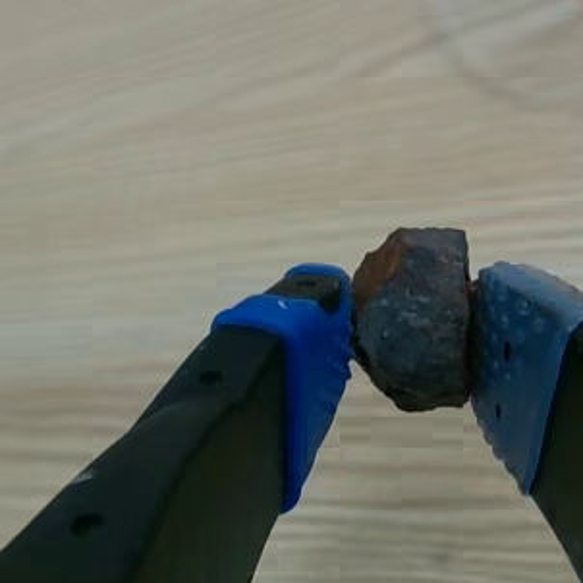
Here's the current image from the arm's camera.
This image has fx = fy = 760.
**Does a 2 in opening suffice to grasp the mineral located at [412, 315] across its width? Reply YES or NO.**
YES

**The mineral located at [412, 315] length? Use a full sentence.**
A ruler laid along the mineral located at [412, 315] would read about 1.3 in.

